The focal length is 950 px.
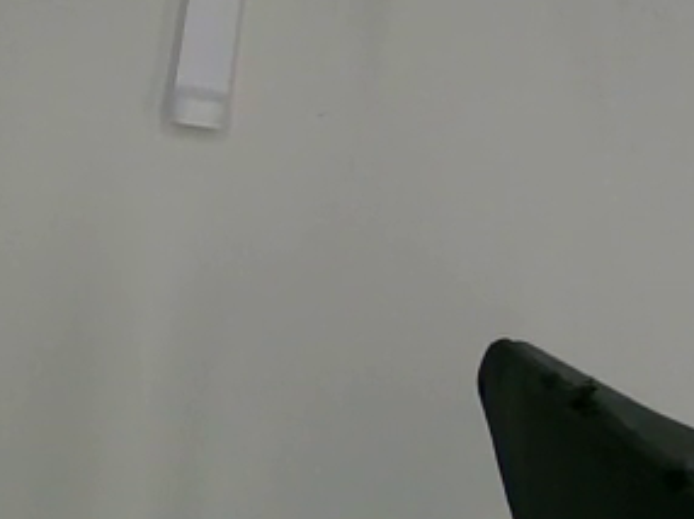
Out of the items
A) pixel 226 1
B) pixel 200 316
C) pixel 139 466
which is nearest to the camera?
pixel 139 466

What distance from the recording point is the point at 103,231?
473 millimetres

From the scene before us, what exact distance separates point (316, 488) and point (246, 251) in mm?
124

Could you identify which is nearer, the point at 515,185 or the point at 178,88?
the point at 178,88

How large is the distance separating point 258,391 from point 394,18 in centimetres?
24.4

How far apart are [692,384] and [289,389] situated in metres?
0.210

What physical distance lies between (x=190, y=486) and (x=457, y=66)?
0.286 metres

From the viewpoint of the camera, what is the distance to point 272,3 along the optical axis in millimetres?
552

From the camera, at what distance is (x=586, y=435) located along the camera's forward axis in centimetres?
11.5

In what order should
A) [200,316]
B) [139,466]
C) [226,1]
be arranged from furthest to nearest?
1. [226,1]
2. [200,316]
3. [139,466]

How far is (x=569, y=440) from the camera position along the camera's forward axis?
0.397ft

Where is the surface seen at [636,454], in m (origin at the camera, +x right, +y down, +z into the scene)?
(0.029, 0.020, 0.102)

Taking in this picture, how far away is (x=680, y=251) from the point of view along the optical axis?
1.780 feet

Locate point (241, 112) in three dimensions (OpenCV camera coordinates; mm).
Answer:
(-59, -81, 518)

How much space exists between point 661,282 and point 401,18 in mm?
209

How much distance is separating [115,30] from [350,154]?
15.1cm

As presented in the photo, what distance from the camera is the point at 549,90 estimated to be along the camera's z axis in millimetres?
567

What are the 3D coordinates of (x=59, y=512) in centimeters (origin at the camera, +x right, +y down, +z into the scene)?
(-13.0, 11.5, 41.6)

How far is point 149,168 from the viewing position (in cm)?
49.3

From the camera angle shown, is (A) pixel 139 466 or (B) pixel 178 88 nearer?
(A) pixel 139 466

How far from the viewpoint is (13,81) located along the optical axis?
0.496 m

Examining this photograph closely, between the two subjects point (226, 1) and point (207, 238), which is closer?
point (207, 238)

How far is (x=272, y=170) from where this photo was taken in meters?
0.508
